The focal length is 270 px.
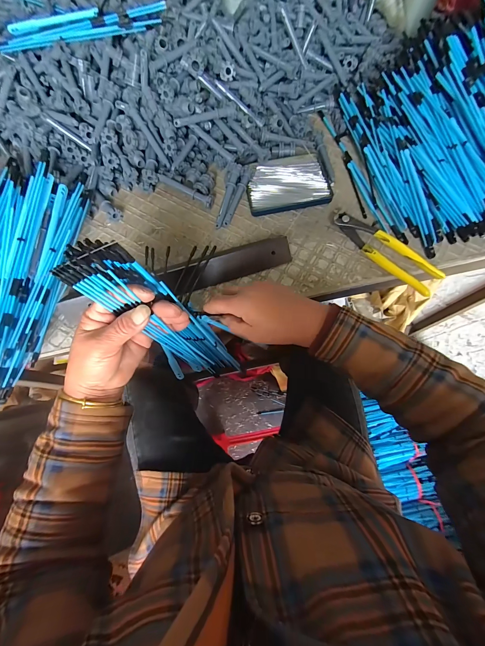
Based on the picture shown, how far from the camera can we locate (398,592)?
151 mm

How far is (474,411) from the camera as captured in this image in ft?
0.753

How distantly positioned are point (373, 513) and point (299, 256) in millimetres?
304

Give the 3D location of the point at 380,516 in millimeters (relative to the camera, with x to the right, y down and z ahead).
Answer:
(106, 148, 206)

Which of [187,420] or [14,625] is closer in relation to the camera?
[14,625]

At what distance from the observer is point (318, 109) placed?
46.0 cm

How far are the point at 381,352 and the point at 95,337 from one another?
270mm

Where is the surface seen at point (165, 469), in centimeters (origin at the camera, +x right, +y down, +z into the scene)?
(-13.3, 25.2, 46.2)

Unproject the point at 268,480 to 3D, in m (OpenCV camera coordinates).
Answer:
(0.031, 0.183, 0.312)

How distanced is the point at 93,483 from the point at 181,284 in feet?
0.801

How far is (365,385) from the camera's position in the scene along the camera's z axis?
0.270m

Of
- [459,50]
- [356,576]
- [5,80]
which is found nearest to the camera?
[356,576]

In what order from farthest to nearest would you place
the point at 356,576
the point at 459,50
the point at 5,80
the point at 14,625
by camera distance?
the point at 5,80, the point at 459,50, the point at 14,625, the point at 356,576

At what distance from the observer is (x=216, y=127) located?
1.392 feet

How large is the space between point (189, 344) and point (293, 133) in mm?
388

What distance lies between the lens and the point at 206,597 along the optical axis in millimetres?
156

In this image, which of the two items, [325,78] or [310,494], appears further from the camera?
[325,78]

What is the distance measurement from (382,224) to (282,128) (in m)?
0.232

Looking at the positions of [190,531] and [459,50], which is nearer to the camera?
[190,531]

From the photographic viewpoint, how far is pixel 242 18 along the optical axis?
1.467ft

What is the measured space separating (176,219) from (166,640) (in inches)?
16.95

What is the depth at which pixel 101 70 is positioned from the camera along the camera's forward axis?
40.3 centimetres

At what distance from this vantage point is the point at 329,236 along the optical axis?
0.398m
